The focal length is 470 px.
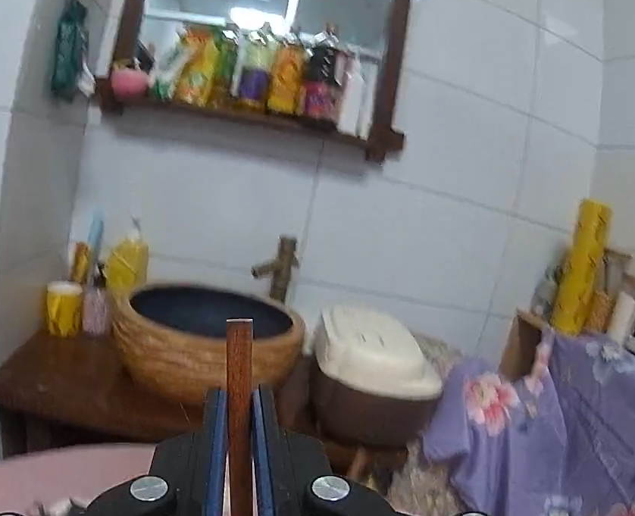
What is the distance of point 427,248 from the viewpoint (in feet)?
4.04

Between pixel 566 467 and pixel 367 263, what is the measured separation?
73.1 cm

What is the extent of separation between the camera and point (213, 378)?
2.426 feet

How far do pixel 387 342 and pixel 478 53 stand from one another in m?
0.87

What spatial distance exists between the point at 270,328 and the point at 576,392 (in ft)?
2.52

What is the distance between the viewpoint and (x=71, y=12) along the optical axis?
0.72 meters

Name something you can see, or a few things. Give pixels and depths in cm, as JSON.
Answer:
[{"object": "brown wooden chopstick", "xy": [239, 500], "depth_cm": 10.5}]

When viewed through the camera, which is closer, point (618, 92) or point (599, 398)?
point (599, 398)

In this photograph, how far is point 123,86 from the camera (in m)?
0.93

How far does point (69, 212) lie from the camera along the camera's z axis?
101.6 cm

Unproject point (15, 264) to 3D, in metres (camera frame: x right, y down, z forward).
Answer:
(-0.567, 0.006, 0.747)

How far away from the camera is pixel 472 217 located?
1240 millimetres

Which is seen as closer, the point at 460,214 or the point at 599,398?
the point at 599,398

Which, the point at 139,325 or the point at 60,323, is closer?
the point at 139,325

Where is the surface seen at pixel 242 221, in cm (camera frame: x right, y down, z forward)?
(-18.2, -9.0, 113.0)

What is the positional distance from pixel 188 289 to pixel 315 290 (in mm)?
335

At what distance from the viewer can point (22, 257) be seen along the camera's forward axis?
778 mm

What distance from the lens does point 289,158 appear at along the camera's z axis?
3.686ft
